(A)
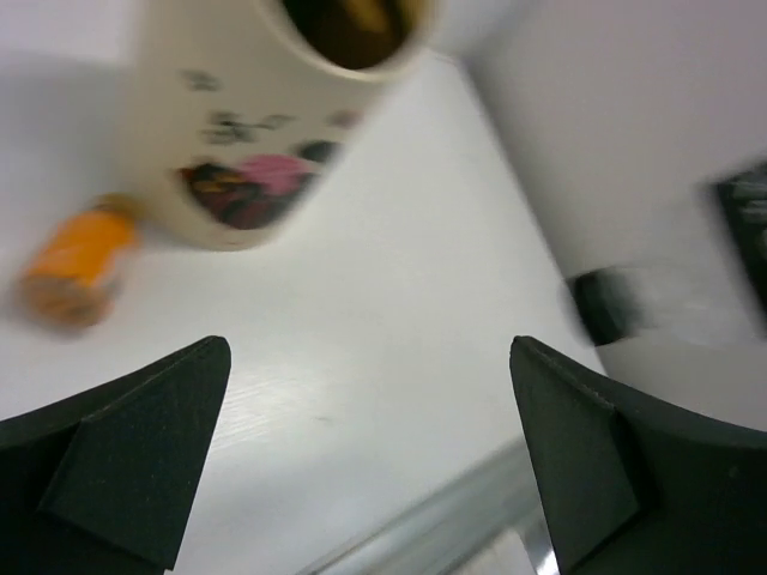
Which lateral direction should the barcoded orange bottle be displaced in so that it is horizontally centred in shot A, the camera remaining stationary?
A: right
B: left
A

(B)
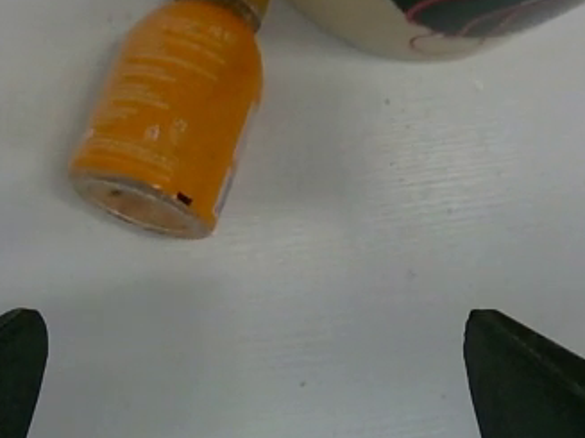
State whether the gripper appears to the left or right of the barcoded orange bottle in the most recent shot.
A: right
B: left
A

